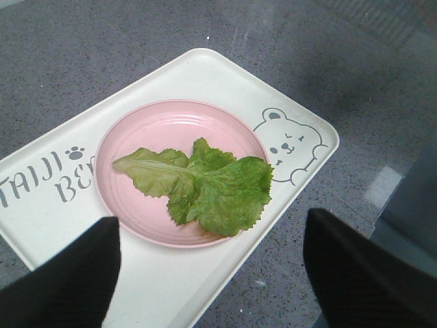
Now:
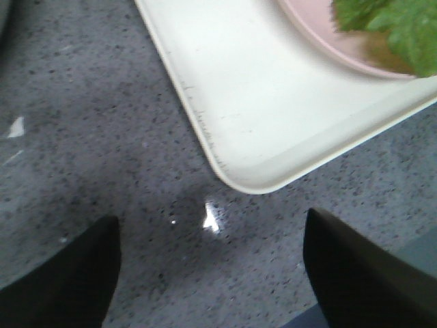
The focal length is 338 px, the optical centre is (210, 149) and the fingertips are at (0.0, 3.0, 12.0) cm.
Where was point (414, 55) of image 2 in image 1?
[225, 223]
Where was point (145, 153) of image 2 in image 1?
out of view
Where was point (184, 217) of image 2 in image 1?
out of view
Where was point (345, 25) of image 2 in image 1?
[179, 221]
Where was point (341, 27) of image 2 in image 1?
[178, 223]
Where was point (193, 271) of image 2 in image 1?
out of view
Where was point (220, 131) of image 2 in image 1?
out of view
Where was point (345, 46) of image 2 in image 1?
[187, 232]
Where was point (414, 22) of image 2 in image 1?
[216, 203]
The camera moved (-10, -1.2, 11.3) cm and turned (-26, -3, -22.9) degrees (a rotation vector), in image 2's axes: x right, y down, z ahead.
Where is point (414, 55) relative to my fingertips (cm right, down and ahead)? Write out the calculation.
Same point in image 1: (225, 223)
Lens distortion: small
Corrected for the turn = (225, 223) rotated by (26, 3, 22.9) degrees = (243, 75)
Shift in x = 243 - 414 = -171 px
Pixels from centre = 243 - 210 = 33 px
Depth = (focal length * move right - pixels from centre * move ahead) / shift = (338 * (-10) - 33 * 11.3) / (-171) = (-3380 - 372.9) / (-171) = -3752.9 / (-171) = 21.9 cm
Right of the camera = (x - centre x) * depth / focal length = (414 - 210) * 21.9 / 338 = 13.2 cm
Down from the camera = (y - centre y) * depth / focal length = (55 - 149) * 21.9 / 338 = -6.1 cm
From the fingertips = (right, down, depth) - fingertips = (13.2, -6.1, 21.9) - (0.0, 3.0, 12.0) = (13.2, -9.1, 9.9) cm
If I closed now, would that point be between the fingertips? no
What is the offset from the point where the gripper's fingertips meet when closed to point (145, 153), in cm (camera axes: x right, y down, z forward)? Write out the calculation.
Same point in image 1: out of view, so can't triangulate
Depth by eye ≈ 20.6 cm
Right of the camera = (x - centre x) * depth / focal length = (145 - 210) * 20.6 / 338 = -4.0 cm
Down from the camera = (y - centre y) * depth / focal length = (153 - 149) * 20.6 / 338 = 0.2 cm
From the fingertips = (right, down, depth) - fingertips = (-4.0, 0.2, 20.6) - (0.0, 3.0, 12.0) = (-4.0, -2.8, 8.6) cm
If I closed now, would that point be between the fingertips? no
